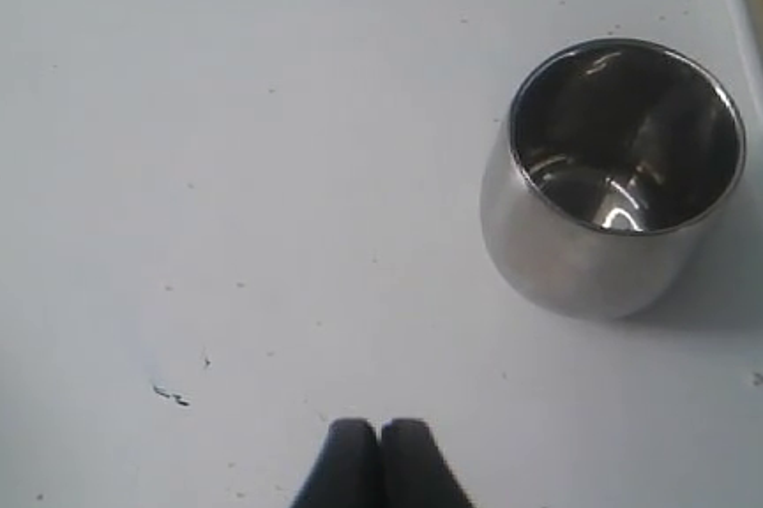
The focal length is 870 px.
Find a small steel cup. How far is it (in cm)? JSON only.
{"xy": [617, 159], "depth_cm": 30.6}
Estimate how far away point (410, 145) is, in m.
0.341
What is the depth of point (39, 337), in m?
0.309
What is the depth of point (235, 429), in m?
0.293
